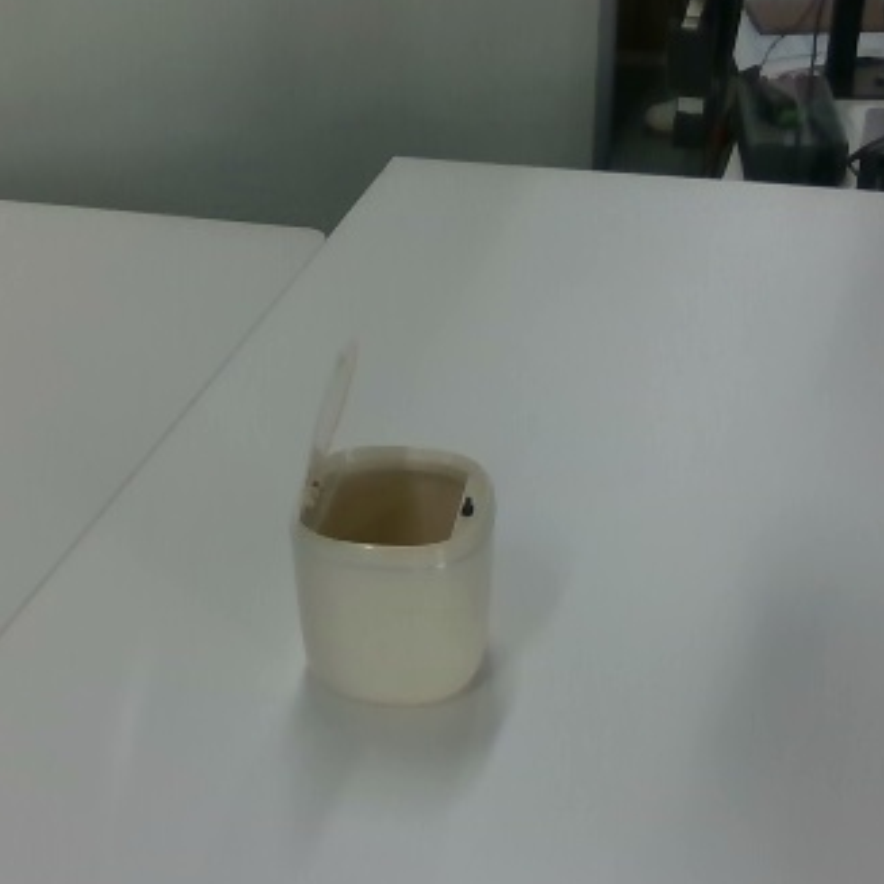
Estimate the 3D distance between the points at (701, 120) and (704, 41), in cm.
7.6
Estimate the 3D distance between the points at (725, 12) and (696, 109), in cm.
6.3
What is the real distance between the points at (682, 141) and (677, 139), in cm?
0.7
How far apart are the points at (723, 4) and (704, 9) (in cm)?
2.5
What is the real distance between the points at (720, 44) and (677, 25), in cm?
5.2
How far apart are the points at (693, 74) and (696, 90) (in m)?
0.011
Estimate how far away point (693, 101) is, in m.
1.034
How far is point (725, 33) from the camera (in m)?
1.003
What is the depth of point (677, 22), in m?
0.971
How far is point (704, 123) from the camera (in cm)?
104.7
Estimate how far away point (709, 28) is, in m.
0.964
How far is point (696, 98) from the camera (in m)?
1.032
